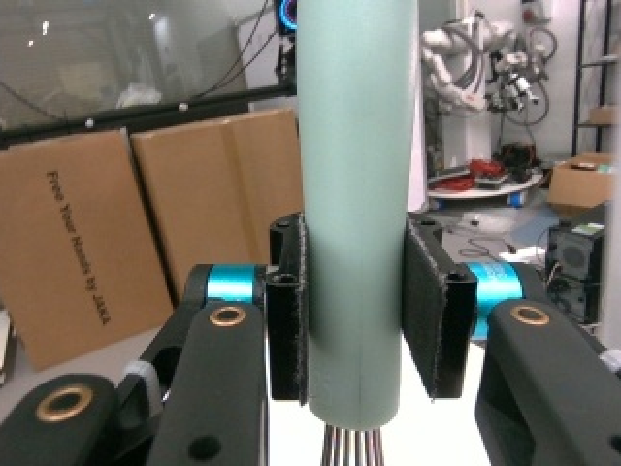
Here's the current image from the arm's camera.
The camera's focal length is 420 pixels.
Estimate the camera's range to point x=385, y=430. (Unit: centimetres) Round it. 48 cm
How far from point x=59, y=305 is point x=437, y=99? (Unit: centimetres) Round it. 261 cm
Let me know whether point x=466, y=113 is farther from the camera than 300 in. Nope
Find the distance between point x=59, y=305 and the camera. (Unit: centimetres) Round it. 192 cm
